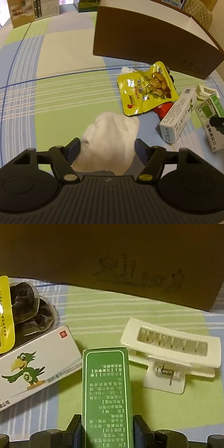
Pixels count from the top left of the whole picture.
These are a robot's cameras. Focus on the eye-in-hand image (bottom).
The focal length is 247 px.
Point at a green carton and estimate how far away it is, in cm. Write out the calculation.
Pixel: (107, 414)
Opposite edges: (81, 418), (132, 418)
Size in pixels = 132 − 81 = 51 px
Actual size ≈ 2.7 cm
Depth = focal length × actual size / size in pixels = 247 × 2.7 / 51 = 13.1 cm
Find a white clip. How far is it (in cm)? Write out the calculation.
Pixel: (169, 354)
Opposite edges: (161, 390), (175, 330)
Size in pixels = √((175 − 161)² + (390 − 330)²) = 62 px
Actual size ≈ 5.3 cm
Depth = focal length × actual size / size in pixels = 247 × 5.3 / 62 = 21.1 cm
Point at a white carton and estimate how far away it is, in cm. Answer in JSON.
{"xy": [9, 381], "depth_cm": 18.5}
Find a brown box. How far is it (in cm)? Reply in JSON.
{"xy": [88, 243], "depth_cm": 21.1}
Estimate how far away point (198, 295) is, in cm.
23.1
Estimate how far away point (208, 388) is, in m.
0.206
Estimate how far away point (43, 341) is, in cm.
18.9
